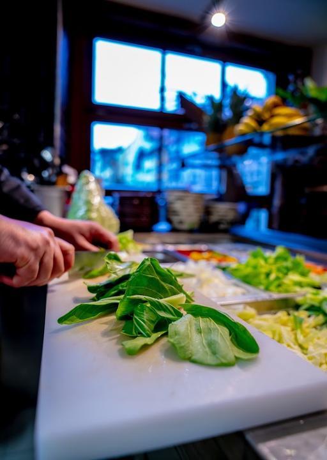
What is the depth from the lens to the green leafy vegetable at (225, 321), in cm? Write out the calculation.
Edge pixels: (186, 303), (258, 353)
True span parallel to the image plane ≈ 14.9 cm
Span in the image = sqrt((258 - 186)^2 + (353 - 303)^2) = 88 px
Focal length ≈ 350 px
Distance from the camera = focal length * true span / span in the image = 350 * 14.9 / 88 = 59.3 cm
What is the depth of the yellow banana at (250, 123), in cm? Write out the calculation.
Edge pixels: (243, 117), (257, 130)
True span parallel to the image plane ≈ 11.5 cm
Span in the image = sqrt((257 - 243)^2 + (130 - 117)^2) = 19 px
Distance from the camera = focal length * true span / span in the image = 350 * 11.5 / 19 = 211.8 cm
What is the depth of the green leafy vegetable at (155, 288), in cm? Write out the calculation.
Edge pixels: (116, 315), (183, 288)
True span parallel to the image plane ≈ 15.0 cm
Span in the image = sqrt((183 - 116)^2 + (315 - 288)^2) = 72 px
Distance from the camera = focal length * true span / span in the image = 350 * 15.0 / 72 = 72.9 cm
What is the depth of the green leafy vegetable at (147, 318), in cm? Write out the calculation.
Edge pixels: (146, 303), (146, 337)
True span parallel to the image plane ≈ 6.1 cm
Span in the image = 337 - 303 = 34 px
Distance from the camera = focal length * true span / span in the image = 350 * 6.1 / 34 = 62.8 cm
